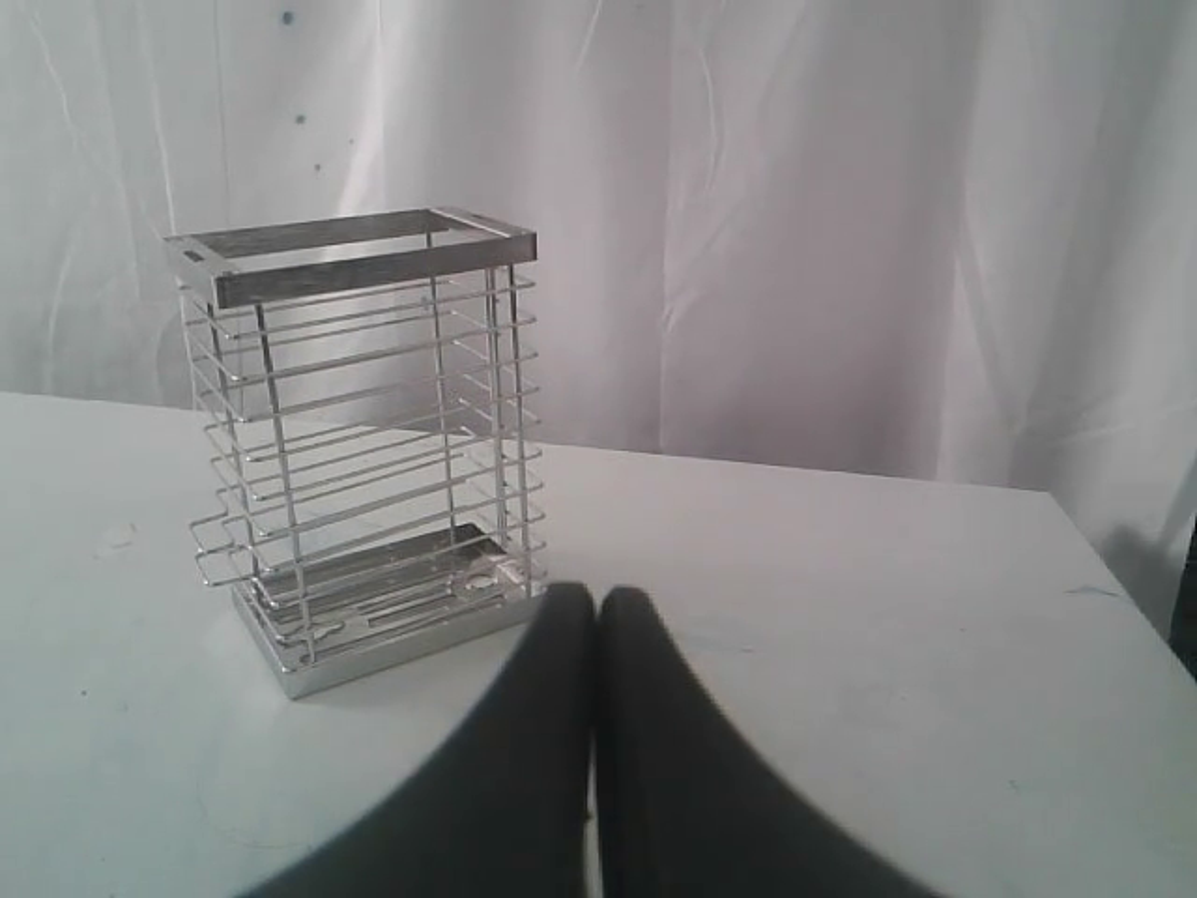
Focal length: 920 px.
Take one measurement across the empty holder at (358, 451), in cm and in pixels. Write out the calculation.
True span ≈ 22.9 cm
Edge pixels: (348, 218), (390, 667)
Apparent span = √((390 − 348)² + (667 − 218)²) = 451 px
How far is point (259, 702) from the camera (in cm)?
44.6
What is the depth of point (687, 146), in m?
0.676
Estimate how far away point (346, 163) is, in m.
0.749
